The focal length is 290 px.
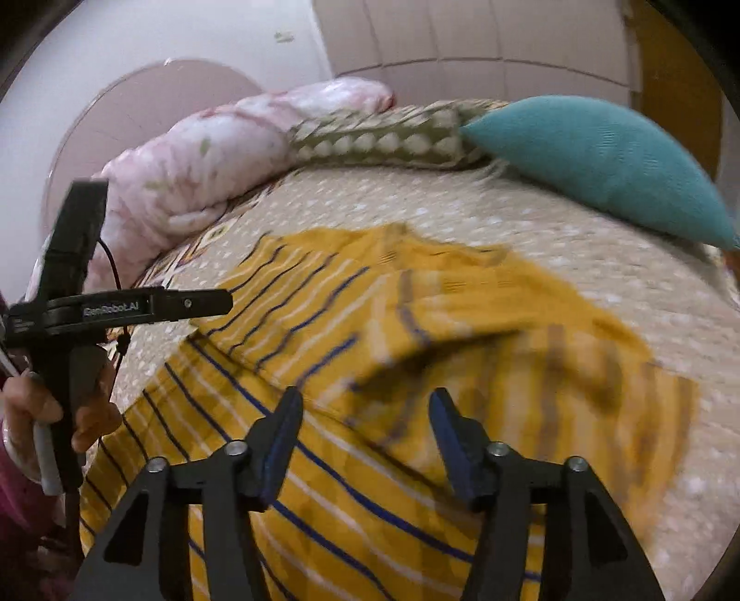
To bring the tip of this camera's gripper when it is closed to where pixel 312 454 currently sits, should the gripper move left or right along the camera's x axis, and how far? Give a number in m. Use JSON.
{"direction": "left", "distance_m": 0.034}

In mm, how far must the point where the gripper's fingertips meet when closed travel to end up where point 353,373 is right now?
48

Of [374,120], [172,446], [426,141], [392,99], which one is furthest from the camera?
[392,99]

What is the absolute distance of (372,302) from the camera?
213 millimetres

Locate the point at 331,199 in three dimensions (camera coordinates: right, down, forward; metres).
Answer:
(-0.054, -0.193, 0.429)

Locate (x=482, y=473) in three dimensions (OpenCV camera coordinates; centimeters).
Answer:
(3.3, 4.4, 6.7)

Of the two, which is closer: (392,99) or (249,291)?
(249,291)

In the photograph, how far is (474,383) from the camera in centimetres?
15.6

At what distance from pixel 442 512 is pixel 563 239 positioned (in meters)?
0.29

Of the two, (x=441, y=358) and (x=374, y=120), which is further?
(x=374, y=120)

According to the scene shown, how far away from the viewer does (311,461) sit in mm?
157

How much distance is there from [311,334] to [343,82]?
113.2cm

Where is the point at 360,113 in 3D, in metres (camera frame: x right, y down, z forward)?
(-0.012, -0.478, 0.539)

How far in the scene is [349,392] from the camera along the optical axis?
0.17 meters

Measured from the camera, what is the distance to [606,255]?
0.22 meters

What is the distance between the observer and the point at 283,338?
21.4cm

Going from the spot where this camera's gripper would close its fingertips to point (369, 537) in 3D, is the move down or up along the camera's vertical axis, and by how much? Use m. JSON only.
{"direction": "down", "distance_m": 0.080}

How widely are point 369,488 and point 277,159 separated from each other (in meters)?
0.67

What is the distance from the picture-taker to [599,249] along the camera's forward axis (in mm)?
222

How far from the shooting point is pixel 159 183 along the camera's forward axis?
15.53 inches

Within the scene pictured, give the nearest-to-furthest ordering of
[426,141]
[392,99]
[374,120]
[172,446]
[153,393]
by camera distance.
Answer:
[172,446], [153,393], [426,141], [374,120], [392,99]

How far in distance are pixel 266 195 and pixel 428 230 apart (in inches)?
15.95

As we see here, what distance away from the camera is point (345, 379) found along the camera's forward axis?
176 millimetres

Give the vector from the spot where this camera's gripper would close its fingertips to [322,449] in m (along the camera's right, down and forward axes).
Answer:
(-0.027, 0.043, 0.030)

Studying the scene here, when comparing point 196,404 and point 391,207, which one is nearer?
point 196,404

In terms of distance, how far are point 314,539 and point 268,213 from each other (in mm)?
476

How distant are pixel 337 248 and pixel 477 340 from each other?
0.619 feet
